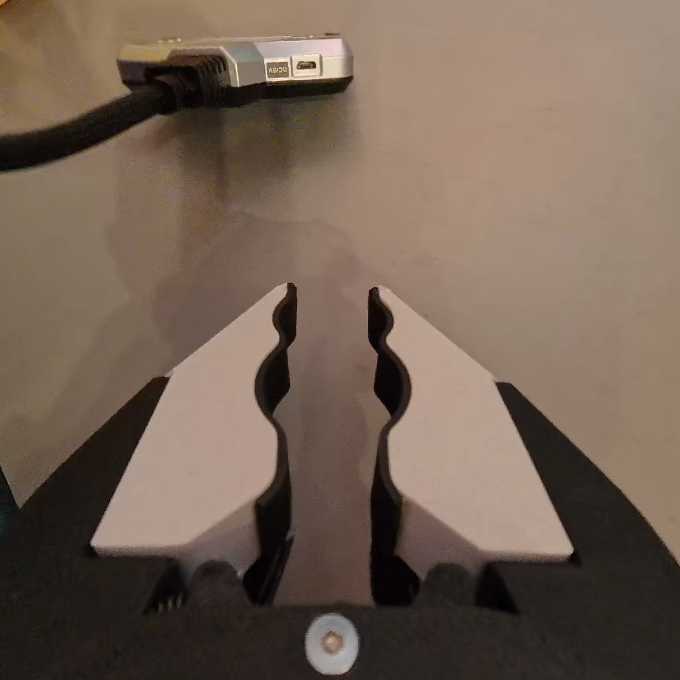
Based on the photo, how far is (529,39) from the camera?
0.195 meters

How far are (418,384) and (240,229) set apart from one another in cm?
13.3

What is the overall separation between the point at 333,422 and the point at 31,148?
12.6cm

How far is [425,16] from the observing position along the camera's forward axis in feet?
0.674

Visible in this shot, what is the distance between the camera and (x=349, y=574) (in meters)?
0.162

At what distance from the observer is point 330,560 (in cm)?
16.4

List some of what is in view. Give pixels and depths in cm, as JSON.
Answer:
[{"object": "black plug", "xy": [195, 84], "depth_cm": 15.4}, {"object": "grey table", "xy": [547, 207], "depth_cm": 17.9}]

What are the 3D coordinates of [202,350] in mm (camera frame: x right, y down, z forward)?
(-32, 2, 102)

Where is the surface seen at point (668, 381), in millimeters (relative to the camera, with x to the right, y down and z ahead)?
(114, 14, 160)

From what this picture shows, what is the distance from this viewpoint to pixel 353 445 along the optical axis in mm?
171

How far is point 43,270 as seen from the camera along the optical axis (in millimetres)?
206

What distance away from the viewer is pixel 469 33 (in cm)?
20.0

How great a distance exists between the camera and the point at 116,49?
227mm

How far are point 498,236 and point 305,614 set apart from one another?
6.36 inches

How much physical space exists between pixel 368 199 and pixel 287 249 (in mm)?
41
